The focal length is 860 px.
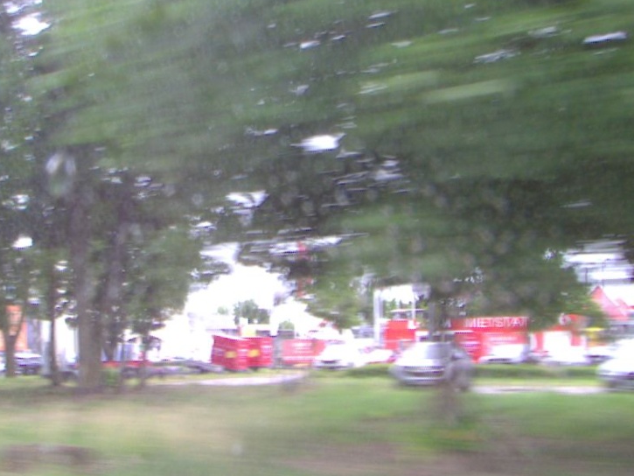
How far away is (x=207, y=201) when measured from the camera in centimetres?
806

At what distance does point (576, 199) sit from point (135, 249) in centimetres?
2342

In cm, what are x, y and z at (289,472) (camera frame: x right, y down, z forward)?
(-29, 242, 909)

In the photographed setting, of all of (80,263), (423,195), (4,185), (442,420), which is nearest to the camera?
(423,195)

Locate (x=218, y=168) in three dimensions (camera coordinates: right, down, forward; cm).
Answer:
(-85, -57, 743)

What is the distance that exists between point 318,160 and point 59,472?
4261 millimetres

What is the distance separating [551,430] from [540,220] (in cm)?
776

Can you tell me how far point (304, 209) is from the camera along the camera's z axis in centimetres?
826

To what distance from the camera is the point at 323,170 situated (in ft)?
21.9

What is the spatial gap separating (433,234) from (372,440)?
7.14 m

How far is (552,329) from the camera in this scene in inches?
275

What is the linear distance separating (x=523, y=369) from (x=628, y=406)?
21519 millimetres

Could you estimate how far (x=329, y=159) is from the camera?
6.69 meters

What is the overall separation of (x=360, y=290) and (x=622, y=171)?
221 centimetres

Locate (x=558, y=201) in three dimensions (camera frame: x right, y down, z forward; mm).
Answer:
(1797, -241, 6881)

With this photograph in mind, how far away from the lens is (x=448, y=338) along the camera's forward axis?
9.42 m

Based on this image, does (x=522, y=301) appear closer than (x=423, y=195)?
Yes

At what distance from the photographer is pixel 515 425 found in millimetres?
15465

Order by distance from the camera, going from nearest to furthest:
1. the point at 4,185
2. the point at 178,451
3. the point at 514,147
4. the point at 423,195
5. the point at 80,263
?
the point at 514,147 → the point at 423,195 → the point at 178,451 → the point at 80,263 → the point at 4,185

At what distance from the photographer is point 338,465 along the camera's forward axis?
32.7ft

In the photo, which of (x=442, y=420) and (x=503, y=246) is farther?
(x=442, y=420)

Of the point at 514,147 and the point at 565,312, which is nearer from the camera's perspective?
the point at 514,147

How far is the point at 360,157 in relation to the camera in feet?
20.9
